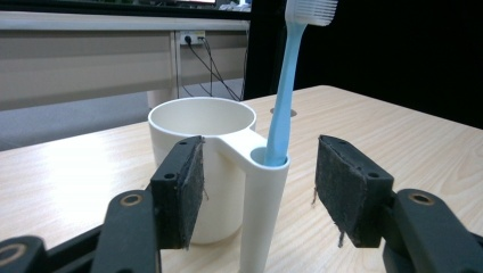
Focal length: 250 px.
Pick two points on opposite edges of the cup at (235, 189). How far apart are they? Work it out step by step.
True span ~ 13.2 cm
Endpoints: (193, 98), (266, 256)
Span in the image = sqrt((266 - 193)**2 + (256 - 98)**2) = 174 px
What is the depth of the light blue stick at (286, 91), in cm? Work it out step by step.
True span ~ 6.6 cm
Endpoints: (274, 165), (298, 23)
Span in the image = sqrt((298 - 274)**2 + (165 - 23)**2) = 144 px
Depth = focal length * true span / span in the image = 250 * 6.6 / 144 = 11.5 cm
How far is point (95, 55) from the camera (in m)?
1.24
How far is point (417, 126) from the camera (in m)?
0.43
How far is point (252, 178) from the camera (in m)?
0.13
